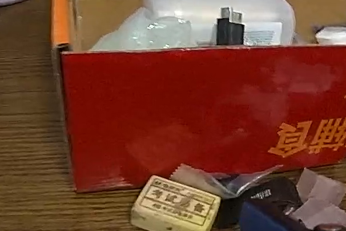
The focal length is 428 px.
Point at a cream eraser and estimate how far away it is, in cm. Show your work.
Position in the image: (176, 210)
Edge pixels: (136, 198), (213, 224)
Apparent size = sqrt((213 - 136)^2 + (224 - 198)^2) = 81 px
Actual size ≈ 3.3 cm
Depth = focal length * actual size / apparent size = 428 * 3.3 / 81 = 17.4 cm
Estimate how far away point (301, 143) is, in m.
0.179
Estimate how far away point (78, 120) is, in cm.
15.9
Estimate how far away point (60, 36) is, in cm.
15.2
